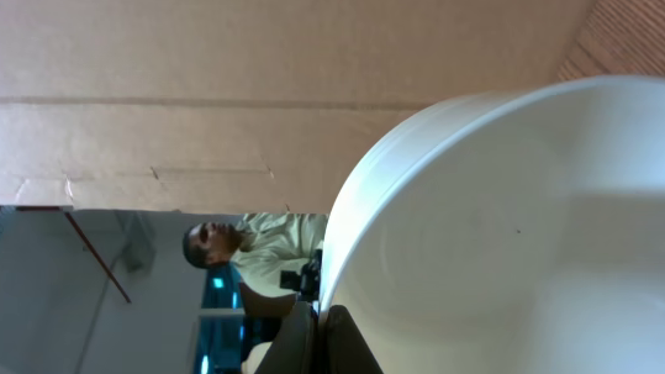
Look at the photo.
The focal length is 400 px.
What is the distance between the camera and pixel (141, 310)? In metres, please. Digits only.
3.420
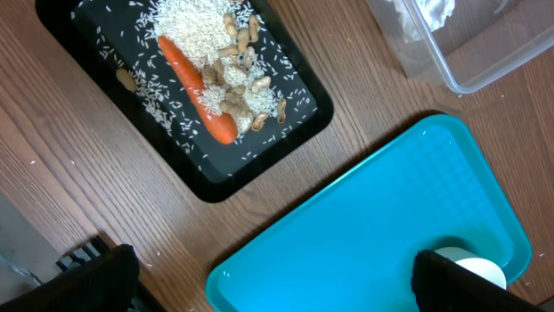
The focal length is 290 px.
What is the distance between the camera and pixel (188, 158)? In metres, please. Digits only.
0.355
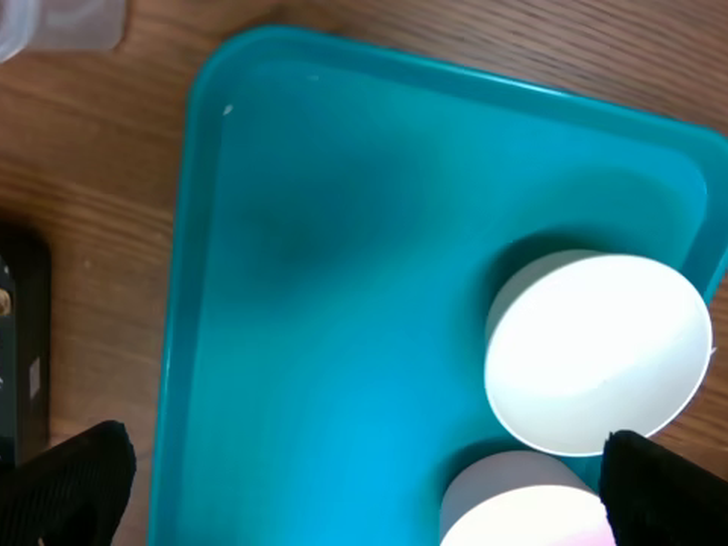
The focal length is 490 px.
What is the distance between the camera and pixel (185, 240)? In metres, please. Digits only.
0.268
